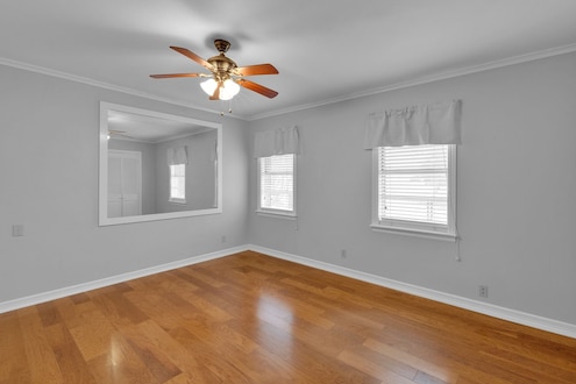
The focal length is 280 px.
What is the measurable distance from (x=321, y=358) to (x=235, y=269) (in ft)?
7.79

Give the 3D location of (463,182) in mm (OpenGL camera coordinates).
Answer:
(1928, 116, -2898)

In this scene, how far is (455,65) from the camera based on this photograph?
2.71 meters

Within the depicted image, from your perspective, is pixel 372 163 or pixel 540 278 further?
pixel 372 163

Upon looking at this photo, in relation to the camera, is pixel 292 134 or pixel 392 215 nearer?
pixel 392 215

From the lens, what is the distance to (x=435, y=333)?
250cm

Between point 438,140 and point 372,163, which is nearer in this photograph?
point 438,140

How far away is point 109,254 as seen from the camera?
3.86m

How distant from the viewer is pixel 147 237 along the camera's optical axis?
4.17m

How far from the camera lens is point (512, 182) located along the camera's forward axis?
2.59 m

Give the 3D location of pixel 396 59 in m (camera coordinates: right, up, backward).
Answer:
(1.11, 1.34, -2.66)

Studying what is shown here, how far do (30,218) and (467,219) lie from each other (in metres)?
4.74

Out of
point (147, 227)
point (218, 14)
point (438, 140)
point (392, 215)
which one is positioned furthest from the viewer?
point (147, 227)

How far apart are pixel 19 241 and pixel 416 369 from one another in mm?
4032

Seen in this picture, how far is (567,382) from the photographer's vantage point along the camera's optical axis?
1841 millimetres

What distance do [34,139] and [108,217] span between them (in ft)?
3.83

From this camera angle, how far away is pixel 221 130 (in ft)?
16.2

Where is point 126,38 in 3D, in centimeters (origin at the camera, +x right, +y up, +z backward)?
(-137, 132, -241)

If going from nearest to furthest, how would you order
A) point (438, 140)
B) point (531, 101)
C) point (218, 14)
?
1. point (218, 14)
2. point (531, 101)
3. point (438, 140)

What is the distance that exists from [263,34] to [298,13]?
1.34 ft

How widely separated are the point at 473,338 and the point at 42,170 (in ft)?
15.4

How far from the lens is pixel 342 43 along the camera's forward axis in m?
2.36

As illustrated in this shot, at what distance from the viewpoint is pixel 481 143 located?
108 inches
